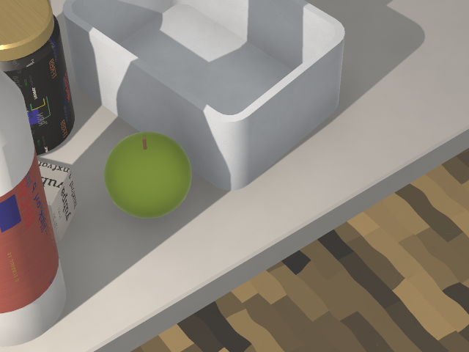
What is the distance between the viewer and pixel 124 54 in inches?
32.05

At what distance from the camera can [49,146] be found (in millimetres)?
843

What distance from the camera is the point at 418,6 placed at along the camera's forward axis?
0.955 metres

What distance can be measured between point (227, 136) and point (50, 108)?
0.136 metres

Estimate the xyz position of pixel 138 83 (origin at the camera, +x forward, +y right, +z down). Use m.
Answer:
(0.821, -0.070, -0.068)

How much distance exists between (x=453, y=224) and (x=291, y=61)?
0.865 metres

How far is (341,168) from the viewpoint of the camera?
841 mm

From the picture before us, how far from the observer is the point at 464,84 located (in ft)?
2.940

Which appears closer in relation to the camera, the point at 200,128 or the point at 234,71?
the point at 200,128

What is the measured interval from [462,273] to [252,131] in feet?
3.033

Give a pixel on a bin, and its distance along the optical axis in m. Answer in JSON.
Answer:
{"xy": [213, 70], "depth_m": 0.905}

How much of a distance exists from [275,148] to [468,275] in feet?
2.883

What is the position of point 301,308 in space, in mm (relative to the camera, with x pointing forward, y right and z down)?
(1604, 96, 189)

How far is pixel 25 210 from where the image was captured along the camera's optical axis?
2.163ft

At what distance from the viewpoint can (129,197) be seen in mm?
777

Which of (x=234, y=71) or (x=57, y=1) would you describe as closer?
(x=234, y=71)

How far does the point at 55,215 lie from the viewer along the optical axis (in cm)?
77.7
